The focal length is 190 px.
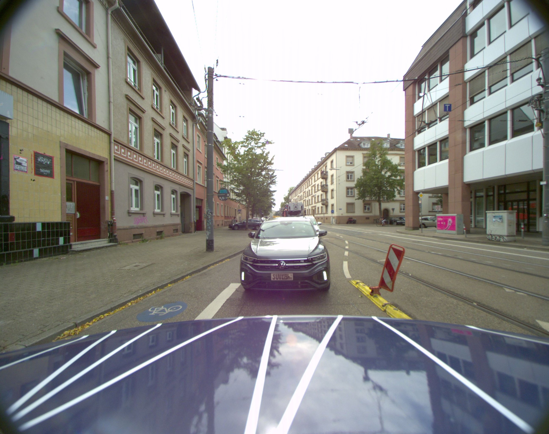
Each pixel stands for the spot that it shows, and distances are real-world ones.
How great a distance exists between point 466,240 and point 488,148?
6.36m

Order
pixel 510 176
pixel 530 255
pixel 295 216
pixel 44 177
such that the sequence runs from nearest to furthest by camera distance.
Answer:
pixel 44 177 < pixel 530 255 < pixel 510 176 < pixel 295 216

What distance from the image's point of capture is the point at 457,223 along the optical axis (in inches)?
553

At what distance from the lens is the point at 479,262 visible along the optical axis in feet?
22.0

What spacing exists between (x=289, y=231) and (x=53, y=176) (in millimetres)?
8074

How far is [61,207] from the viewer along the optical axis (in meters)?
6.66

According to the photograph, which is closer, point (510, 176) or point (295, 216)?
point (510, 176)

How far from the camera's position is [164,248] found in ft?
32.3

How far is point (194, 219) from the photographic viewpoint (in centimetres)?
1849

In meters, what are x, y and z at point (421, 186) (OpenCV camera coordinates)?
(13.81, -3.05, 18.24)

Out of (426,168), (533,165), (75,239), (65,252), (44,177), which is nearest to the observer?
(44,177)

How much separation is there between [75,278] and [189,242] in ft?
23.8

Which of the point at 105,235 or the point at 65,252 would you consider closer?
the point at 65,252

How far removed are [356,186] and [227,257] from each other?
1274 inches

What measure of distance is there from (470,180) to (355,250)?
39.6ft

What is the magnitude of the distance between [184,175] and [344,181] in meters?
31.2

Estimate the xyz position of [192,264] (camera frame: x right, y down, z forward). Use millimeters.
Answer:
(-2936, 1595, 6782)

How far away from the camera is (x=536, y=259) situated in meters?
7.24

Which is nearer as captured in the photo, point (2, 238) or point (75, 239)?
point (2, 238)

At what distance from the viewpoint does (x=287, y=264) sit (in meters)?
3.47

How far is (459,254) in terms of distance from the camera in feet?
26.4

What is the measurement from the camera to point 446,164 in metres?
15.6

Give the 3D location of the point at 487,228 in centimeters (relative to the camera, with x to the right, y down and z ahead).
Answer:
(1215, 51, 1106)
